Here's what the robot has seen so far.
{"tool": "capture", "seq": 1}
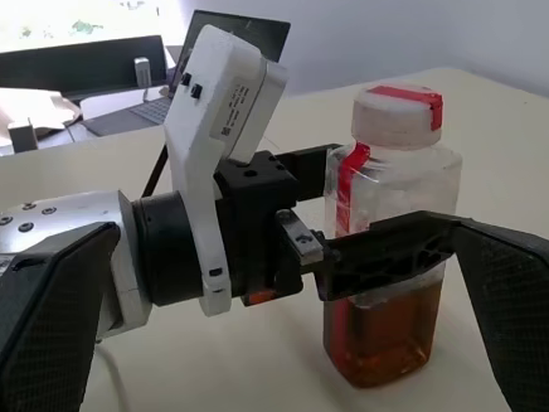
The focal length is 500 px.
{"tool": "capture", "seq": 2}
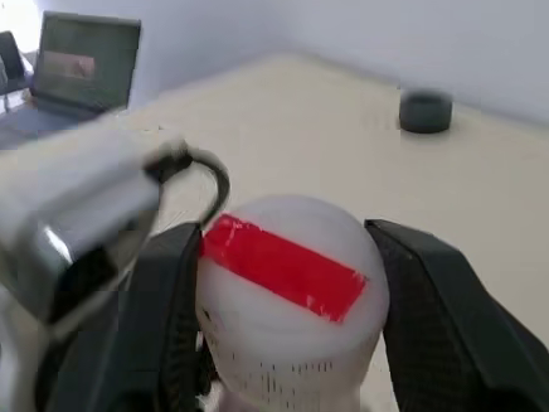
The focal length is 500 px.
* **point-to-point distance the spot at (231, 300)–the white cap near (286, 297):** 0.9 cm.
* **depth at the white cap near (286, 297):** 8.5 cm.
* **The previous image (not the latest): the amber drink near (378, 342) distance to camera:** 26.9 cm.
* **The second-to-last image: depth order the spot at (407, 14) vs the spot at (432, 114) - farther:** The spot at (407, 14).
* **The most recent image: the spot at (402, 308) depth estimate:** 8.6 cm.
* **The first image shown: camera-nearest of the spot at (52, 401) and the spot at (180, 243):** The spot at (52, 401).
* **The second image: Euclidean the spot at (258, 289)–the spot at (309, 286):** 0.9 cm.
